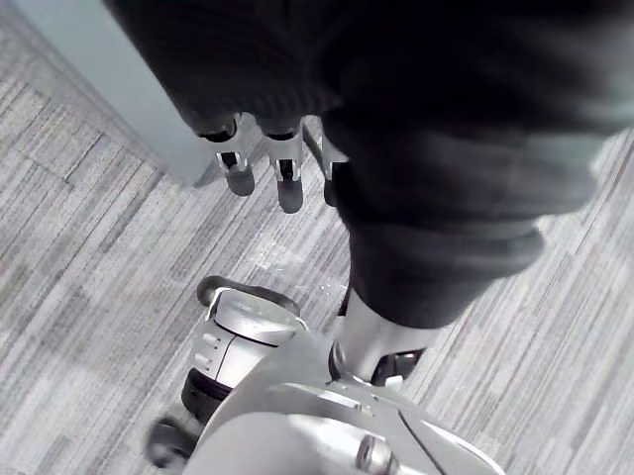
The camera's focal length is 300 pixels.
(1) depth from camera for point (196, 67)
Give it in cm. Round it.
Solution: 7 centimeters
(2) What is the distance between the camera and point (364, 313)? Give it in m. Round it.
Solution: 0.11 meters
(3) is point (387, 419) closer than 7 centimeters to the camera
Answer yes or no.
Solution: no
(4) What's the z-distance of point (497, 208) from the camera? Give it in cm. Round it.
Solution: 6 centimeters
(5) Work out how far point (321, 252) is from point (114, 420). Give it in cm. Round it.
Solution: 50 centimeters
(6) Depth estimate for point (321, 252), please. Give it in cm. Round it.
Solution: 63 centimeters
